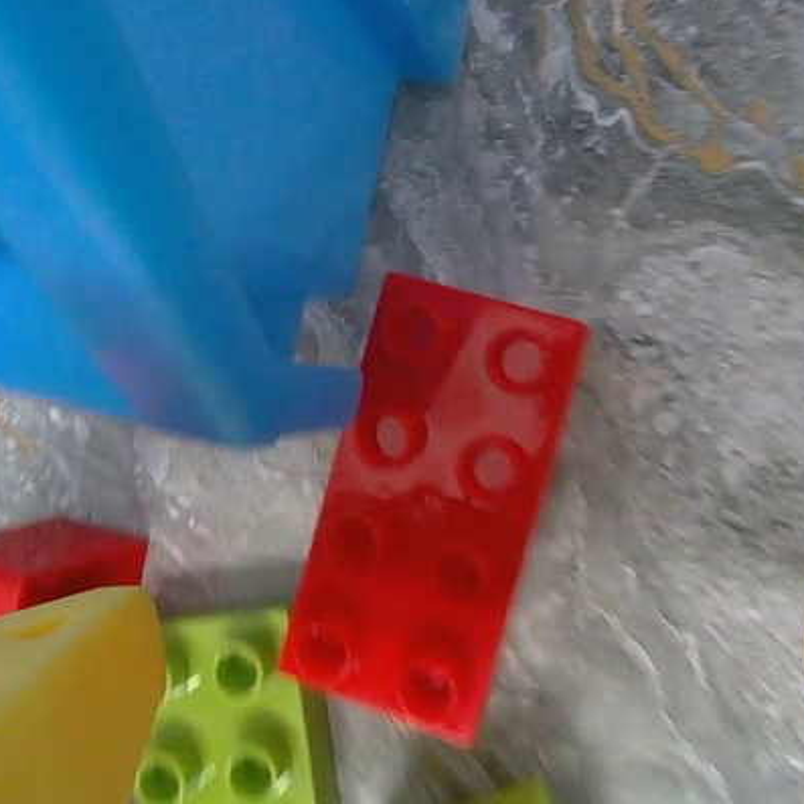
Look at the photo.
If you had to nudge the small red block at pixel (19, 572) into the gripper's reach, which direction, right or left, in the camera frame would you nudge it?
right
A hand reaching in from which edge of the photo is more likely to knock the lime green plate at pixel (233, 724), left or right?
left
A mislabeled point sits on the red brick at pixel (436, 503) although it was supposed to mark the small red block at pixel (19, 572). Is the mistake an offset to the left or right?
right
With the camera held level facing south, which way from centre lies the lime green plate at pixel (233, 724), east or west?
east
